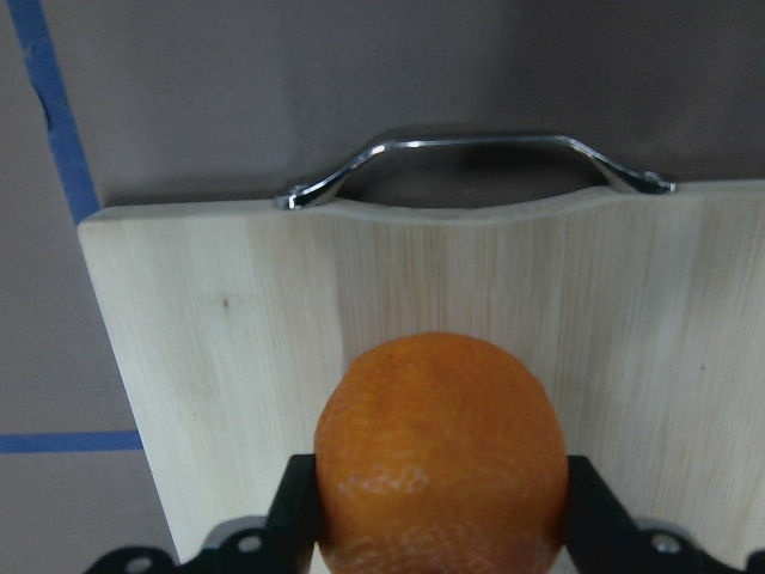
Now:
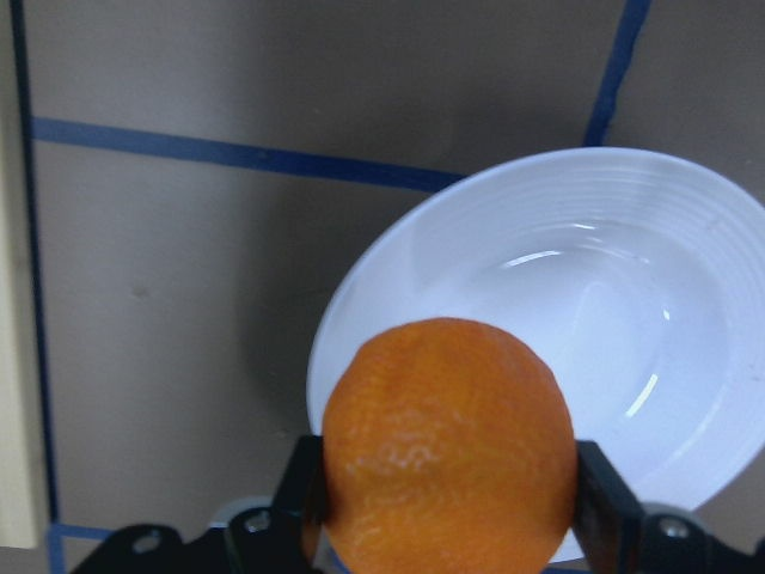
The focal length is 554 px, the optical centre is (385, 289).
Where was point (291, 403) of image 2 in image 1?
out of view
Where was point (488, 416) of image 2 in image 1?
moved
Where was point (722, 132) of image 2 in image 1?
out of view
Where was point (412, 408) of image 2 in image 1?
moved
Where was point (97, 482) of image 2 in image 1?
out of view
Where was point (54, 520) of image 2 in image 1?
out of view
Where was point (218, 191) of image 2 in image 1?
out of view
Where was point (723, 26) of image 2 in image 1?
out of view
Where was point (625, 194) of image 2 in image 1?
out of view
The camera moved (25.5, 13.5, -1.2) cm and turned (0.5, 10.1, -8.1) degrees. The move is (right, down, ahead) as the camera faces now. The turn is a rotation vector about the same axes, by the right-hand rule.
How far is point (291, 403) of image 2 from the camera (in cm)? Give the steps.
In image 1: out of view, so can't triangulate
Depth by eye ≈ 30.0 cm
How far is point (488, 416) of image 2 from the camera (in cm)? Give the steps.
In image 1: it moved, so can't triangulate
Depth by eye ≈ 13.6 cm
